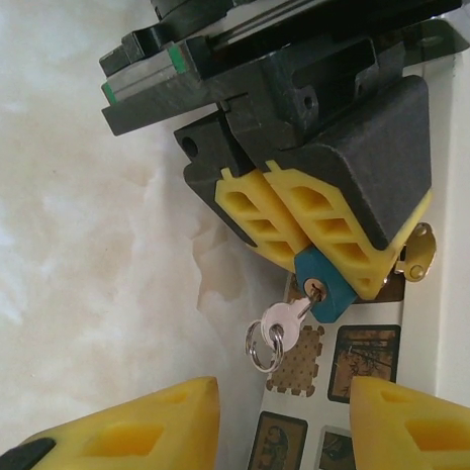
I want to touch the cream patterned box seen at (465, 182). How should I move, in my own frame? In inches, please.
=> right: 2.8 inches / up: 1.1 inches / forward: 3.1 inches
how far till the fingertips are even with the key seen at (290, 316)
In inches, please.
=> 1.5 inches
